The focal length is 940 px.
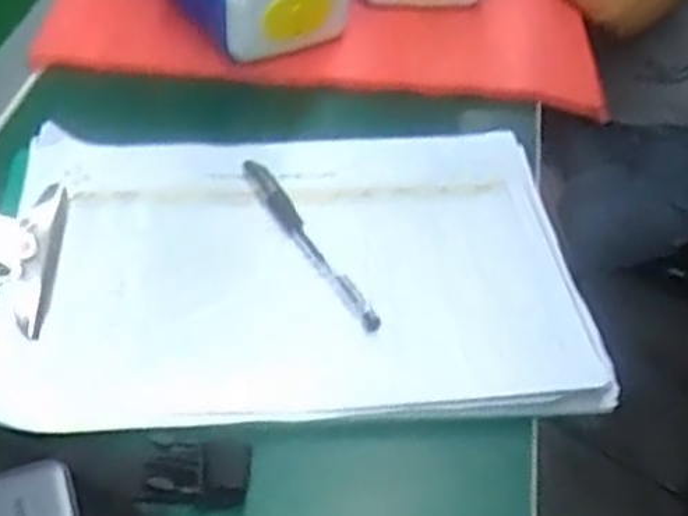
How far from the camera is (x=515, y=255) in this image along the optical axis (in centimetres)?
52.1

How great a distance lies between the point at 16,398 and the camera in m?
0.433

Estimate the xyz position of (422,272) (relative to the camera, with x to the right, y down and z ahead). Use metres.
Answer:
(0.042, 0.008, 0.512)

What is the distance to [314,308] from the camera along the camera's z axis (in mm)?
493

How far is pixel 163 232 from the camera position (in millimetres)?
528

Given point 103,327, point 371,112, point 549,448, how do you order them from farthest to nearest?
1. point 549,448
2. point 371,112
3. point 103,327

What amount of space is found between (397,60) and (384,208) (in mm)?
176

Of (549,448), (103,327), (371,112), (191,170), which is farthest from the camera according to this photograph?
(549,448)

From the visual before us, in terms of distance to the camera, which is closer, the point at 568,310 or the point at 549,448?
the point at 568,310

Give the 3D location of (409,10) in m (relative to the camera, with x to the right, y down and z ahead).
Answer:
(0.050, -0.190, 0.721)

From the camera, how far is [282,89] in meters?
0.672

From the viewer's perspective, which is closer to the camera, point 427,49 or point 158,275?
point 158,275

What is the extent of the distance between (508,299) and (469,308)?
22 mm

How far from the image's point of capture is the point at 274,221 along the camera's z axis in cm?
53.7

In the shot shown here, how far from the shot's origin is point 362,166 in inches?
22.35

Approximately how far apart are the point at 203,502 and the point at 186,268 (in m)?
0.146

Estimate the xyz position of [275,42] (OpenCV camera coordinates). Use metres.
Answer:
(-0.047, -0.148, 0.644)

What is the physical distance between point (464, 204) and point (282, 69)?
19.6cm

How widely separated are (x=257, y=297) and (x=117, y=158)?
0.136 meters

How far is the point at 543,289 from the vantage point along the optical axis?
19.88 inches

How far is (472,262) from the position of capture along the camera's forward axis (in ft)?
1.692

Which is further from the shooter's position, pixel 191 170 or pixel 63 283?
pixel 191 170

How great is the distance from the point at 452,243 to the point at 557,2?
29.3cm
